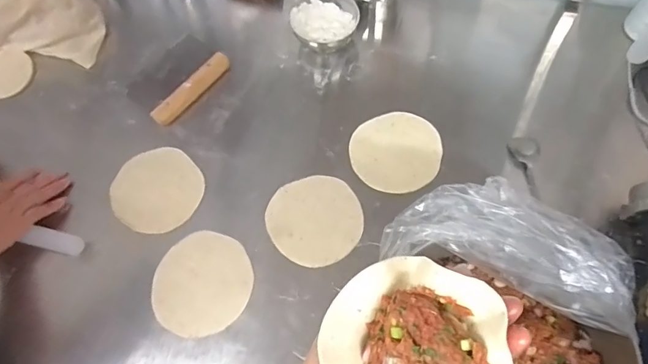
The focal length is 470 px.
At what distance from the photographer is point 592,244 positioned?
1.453 feet

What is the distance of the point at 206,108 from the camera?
2.472 ft

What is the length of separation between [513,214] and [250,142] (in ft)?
1.45

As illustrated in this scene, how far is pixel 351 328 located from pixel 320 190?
1.255 ft

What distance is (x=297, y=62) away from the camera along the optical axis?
0.77 metres

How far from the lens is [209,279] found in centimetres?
62.8

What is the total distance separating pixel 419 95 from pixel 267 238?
0.55m

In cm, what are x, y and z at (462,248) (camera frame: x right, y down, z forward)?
(13.1, 6.3, 43.2)

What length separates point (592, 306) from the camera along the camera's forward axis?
1.319 feet

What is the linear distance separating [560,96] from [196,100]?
776mm

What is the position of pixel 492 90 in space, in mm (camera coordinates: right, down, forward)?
(363, -198, 985)

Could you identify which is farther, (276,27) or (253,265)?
(276,27)

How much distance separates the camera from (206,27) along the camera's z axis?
108.5 cm

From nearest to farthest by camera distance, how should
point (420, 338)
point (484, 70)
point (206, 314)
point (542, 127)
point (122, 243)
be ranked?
point (420, 338)
point (206, 314)
point (122, 243)
point (484, 70)
point (542, 127)

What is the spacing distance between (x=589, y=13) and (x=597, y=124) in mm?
239

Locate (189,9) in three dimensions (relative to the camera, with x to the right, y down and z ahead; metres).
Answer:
(-0.290, -0.374, 1.037)

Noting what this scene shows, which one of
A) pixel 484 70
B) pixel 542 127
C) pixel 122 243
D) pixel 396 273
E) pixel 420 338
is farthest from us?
pixel 542 127

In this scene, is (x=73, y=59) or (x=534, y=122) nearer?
(x=73, y=59)

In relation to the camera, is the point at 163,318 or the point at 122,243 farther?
the point at 122,243

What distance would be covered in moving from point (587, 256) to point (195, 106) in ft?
1.94

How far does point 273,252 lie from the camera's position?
2.119ft

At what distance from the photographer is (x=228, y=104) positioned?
2.488 feet

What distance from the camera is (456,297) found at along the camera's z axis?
0.946 feet
